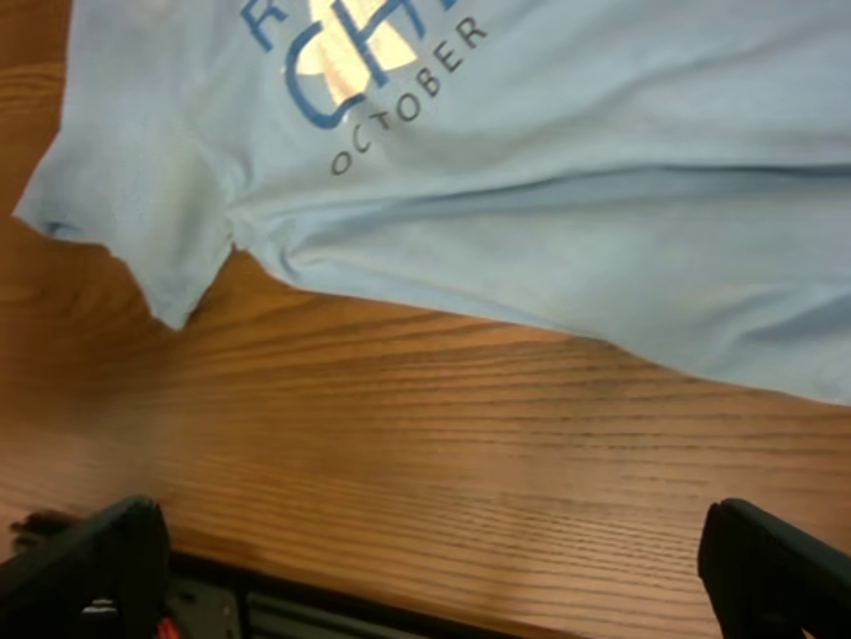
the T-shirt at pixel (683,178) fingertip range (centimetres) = 22.9
